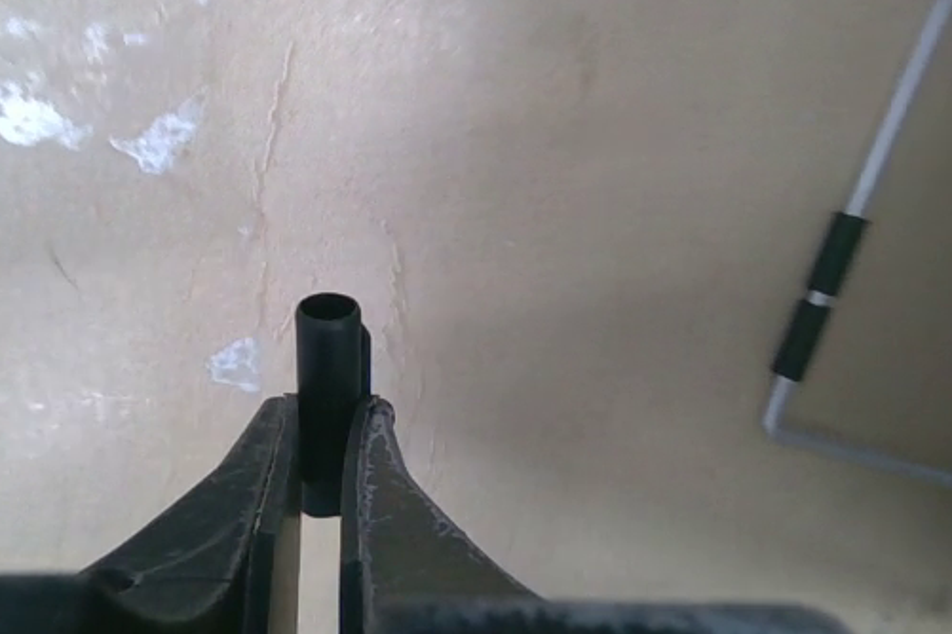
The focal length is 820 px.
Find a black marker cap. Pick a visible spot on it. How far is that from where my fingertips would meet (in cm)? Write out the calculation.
Where the fingertips would meet: pixel (327, 418), depth: about 14.8 cm
Black marker cap: pixel (329, 363), depth: about 13.4 cm
Ahead = object depth - fingertip depth = 13.4 - 14.8 = -1.4 cm
Right of the fingertips: about 0.1 cm
Down from the fingertips: about -1.1 cm
Straight-line distance = sqrt(ahead^2 + right^2 + down^2) = sqrt((-1.4)^2 + 0.1^2 + (-1.1)^2) = 1.8 cm
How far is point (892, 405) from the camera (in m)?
0.283
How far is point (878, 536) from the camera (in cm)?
29.8
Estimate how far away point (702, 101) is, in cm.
24.6
